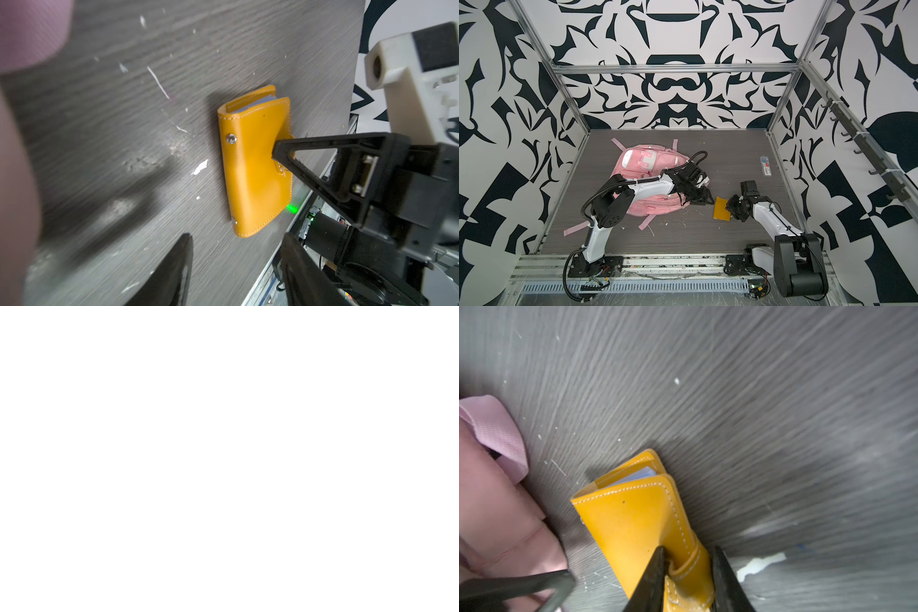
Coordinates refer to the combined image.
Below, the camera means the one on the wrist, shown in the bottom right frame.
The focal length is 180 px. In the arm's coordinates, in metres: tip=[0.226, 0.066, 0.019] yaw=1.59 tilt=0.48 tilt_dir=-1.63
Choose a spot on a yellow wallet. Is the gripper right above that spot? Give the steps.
Yellow wallet: pixel (632, 521)
Where the gripper would land: (688, 554)
Gap right in the image ≈ -0.028 m
Gap up in the image ≈ 0.017 m
Image right, in the arm's axes = (cos(yaw), sin(yaw)) = (cos(1.59), sin(1.59)) = (-0.019, 1.000)
Image up, in the arm's axes = (-sin(yaw), cos(yaw)) = (-1.000, -0.019)
Move = gap right × image right + gap up × image up = -0.028 × (-0.019, 1.000) + 0.017 × (-1.000, -0.019) = (-0.016, -0.028) m
New position = tip + move = (0.226, 0.066) + (-0.016, -0.028) = (0.210, 0.038) m
Distance to move = √((-0.016)² + (-0.028)²) = 0.032 m
Lined up (within 0.02 m)? 0.032 ≥ 0.02, so no
